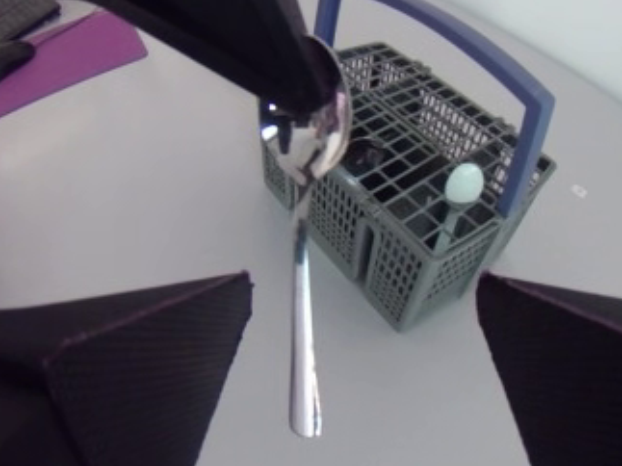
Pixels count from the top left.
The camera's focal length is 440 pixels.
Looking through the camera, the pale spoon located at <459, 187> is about 26.2 cm away.
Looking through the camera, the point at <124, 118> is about 51.2 cm away.
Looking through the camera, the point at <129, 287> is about 37.3 cm away.
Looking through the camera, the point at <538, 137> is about 22.3 cm away.
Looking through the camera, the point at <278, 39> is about 13.8 cm away.
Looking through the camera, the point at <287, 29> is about 13.6 cm away.
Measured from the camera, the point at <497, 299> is 9.3 cm away.
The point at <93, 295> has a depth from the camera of 36.7 cm.
